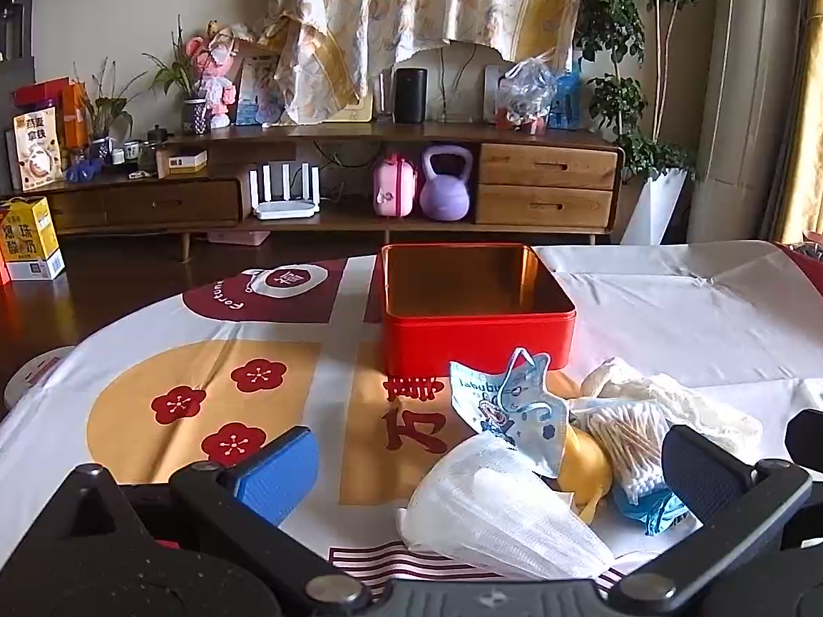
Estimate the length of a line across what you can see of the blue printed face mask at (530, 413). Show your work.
True span ~ 7.1 cm
Opposite edges: (471, 427), (567, 406)
Span in the image = sqrt((567 - 471)**2 + (427 - 406)**2) = 98 px
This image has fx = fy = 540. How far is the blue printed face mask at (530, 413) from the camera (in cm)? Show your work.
Distance from the camera = focal length * true span / span in the image = 540 * 7.1 / 98 = 39.1 cm
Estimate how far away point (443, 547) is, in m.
0.299
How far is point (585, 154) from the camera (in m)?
1.813
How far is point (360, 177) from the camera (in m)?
2.056
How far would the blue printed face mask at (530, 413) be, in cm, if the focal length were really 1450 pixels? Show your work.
Distance from the camera = focal length * true span / span in the image = 1450 * 7.1 / 98 = 105.1 cm
